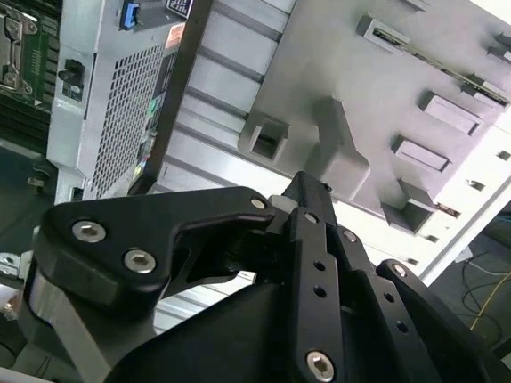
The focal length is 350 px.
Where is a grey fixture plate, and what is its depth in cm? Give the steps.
Location: (323, 60)
Edges: (279, 44), (484, 134)
Apparent size = sqrt((484 - 279)**2 + (134 - 44)**2) = 224 px
Actual size ~ 21.4 cm
Depth = focal length * actual size / apparent size = 350 * 21.4 / 224 = 33.4 cm
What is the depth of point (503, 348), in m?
1.687
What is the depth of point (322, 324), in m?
0.074
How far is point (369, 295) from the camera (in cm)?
9.3
